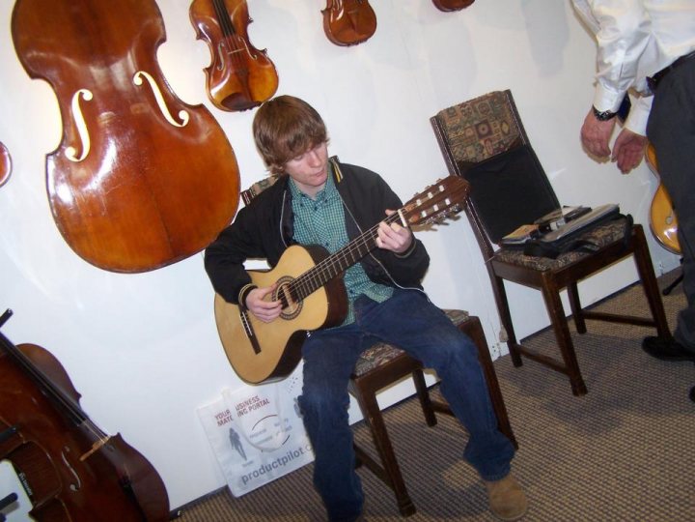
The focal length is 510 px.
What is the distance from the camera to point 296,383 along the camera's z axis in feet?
7.27

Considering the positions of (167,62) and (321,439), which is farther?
(167,62)

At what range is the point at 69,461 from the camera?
5.31ft

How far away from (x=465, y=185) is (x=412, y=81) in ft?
3.38

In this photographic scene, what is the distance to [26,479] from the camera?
1563mm

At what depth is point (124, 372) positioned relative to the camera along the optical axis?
6.81 feet

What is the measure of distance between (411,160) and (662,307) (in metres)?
1.17

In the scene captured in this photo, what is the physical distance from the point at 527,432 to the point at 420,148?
127cm

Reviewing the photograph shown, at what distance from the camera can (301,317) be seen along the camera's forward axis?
1732 mm

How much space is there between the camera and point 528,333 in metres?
2.58

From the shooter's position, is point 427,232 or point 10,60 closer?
point 10,60

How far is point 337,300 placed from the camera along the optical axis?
166cm

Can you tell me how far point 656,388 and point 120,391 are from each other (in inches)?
80.4

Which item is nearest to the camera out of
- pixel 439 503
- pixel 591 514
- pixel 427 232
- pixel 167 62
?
pixel 591 514

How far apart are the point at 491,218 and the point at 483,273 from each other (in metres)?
0.34

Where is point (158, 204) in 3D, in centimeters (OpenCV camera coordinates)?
(-70, -21, 192)

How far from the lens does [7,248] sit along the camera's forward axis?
1911mm

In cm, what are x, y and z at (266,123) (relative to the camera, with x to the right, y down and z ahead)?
(-27, -45, 170)

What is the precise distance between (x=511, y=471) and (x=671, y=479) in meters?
0.45

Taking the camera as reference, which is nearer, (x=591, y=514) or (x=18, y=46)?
(x=591, y=514)

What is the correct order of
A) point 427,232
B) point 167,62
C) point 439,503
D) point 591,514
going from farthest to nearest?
point 427,232, point 167,62, point 439,503, point 591,514

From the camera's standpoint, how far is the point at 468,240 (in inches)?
96.6

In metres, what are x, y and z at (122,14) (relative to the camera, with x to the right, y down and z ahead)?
(-0.81, -0.89, 1.85)
